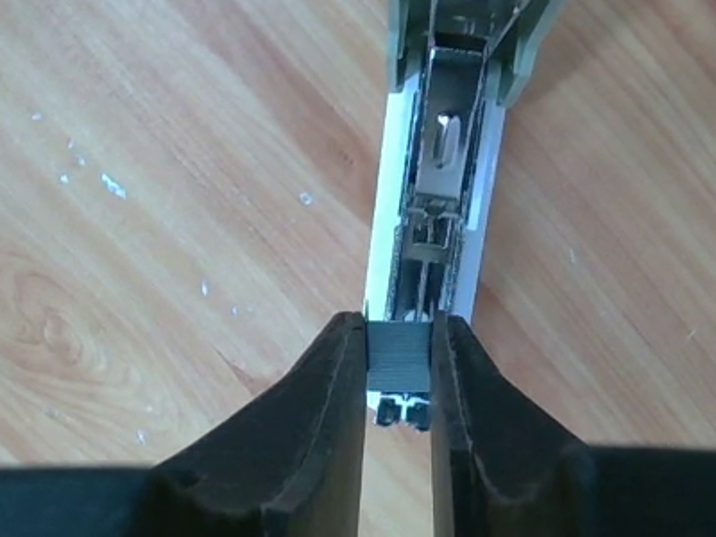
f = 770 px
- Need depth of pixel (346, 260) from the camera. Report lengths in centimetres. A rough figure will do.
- roughly 22 cm
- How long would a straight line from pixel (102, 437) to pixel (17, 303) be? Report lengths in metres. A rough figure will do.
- roughly 0.05 m
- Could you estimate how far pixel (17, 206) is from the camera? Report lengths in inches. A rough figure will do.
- roughly 9 in
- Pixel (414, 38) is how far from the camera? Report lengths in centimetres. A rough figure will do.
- roughly 15 cm
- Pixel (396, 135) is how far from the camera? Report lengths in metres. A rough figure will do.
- roughly 0.18 m
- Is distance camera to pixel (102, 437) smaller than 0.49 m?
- yes
